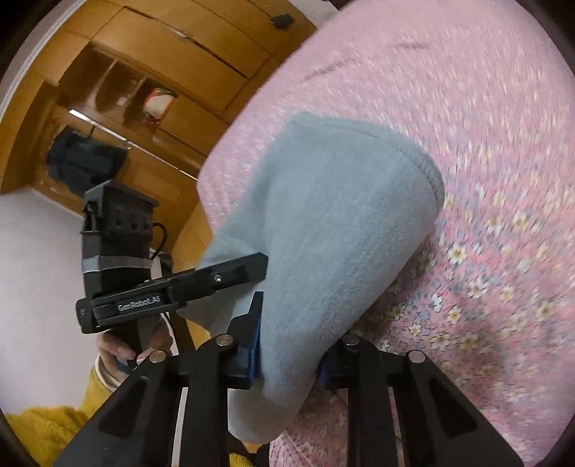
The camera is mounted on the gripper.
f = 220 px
more distant of the spot at column 123, row 100 / the spot at column 113, row 207	the spot at column 123, row 100
more distant of the spot at column 111, row 311 / the spot at column 181, row 175	the spot at column 181, row 175
more distant of the spot at column 121, row 355 / the spot at column 377, row 363	the spot at column 121, row 355
camera range to the spot at column 356, row 100	8 inches
3D dist the spot at column 113, row 207 to the spot at column 356, row 100	10 inches
point-to-point distance the spot at column 181, row 175–the spot at column 111, row 311	73 inches
